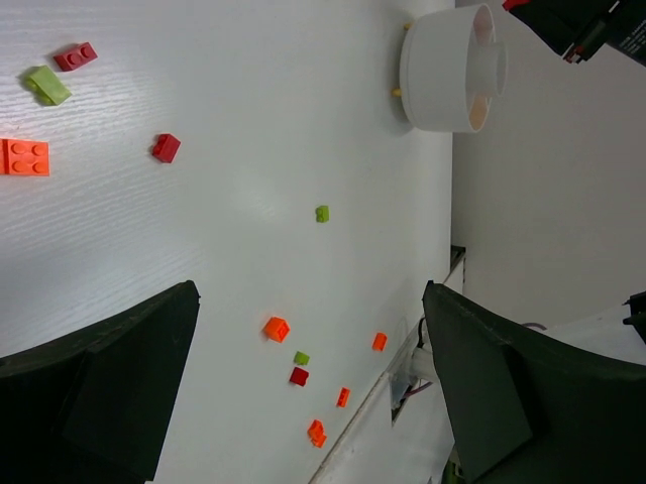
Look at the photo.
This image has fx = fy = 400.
After mirroring the image top-to-bottom, which would appear higher, the orange brick at [23, 156] or the small red plastic brick at [82, 54]?
the orange brick
If you faced the camera, which of your ears, right or left, would be nearer to the small red plastic brick at [82, 54]?
right
